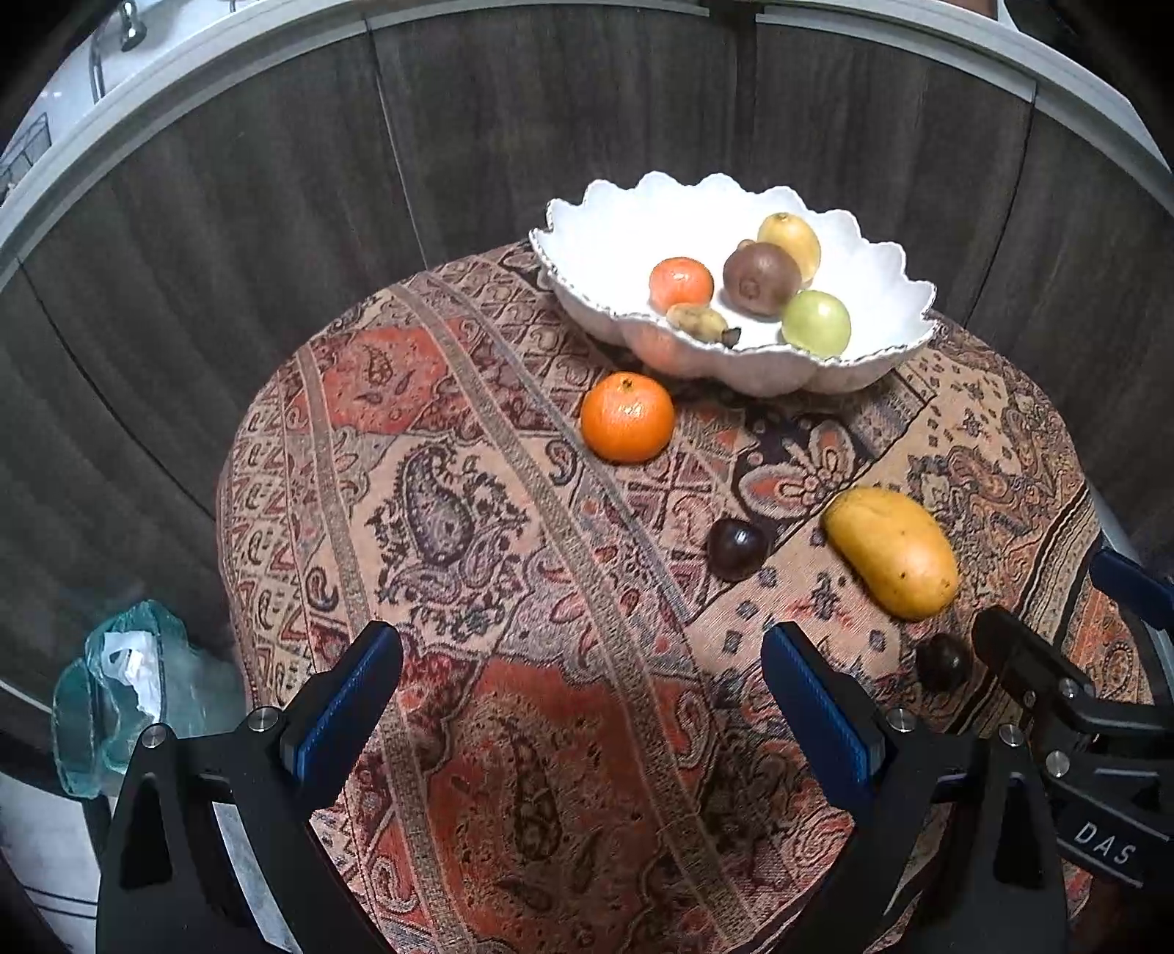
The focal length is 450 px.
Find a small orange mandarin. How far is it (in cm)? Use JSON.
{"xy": [625, 419], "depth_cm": 21.1}
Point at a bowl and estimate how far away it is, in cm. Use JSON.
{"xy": [601, 246], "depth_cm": 31.0}
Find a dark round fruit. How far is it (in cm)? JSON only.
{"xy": [735, 544], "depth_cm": 18.1}
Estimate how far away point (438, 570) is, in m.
0.201
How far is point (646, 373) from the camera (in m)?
0.271
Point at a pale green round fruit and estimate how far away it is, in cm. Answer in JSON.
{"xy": [817, 323], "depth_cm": 23.4}
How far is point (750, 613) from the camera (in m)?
0.182
